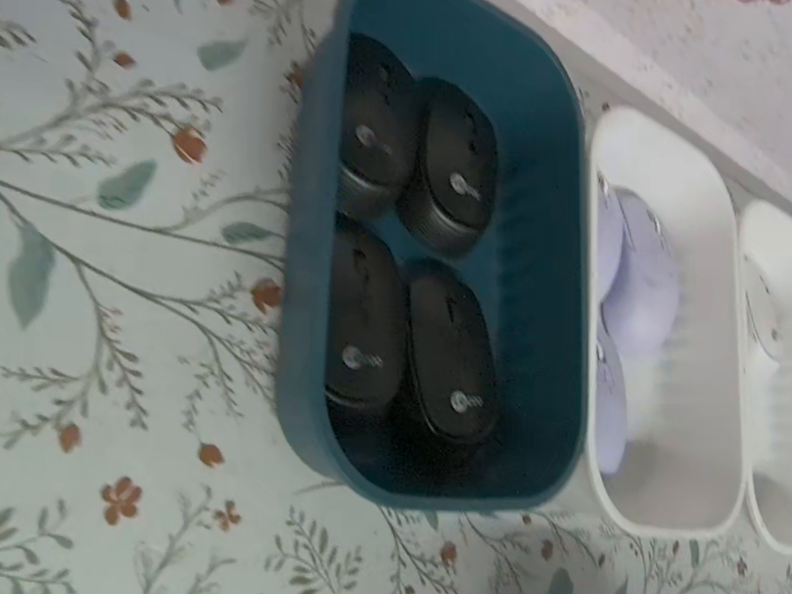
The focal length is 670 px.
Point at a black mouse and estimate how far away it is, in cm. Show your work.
Location: (445, 204)
Edges: (440, 253), (462, 89)
Size in pixels = √((462 − 440)² + (253 − 89)²) = 165 px
Real size ≈ 9.6 cm
Distance from the camera = focal length × real size ÷ size in pixels = 670 × 9.6 ÷ 165 = 39.0 cm
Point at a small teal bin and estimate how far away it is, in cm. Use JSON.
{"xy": [452, 37], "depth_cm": 37.6}
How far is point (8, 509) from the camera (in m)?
0.252
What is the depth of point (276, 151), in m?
0.343
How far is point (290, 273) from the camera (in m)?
0.321
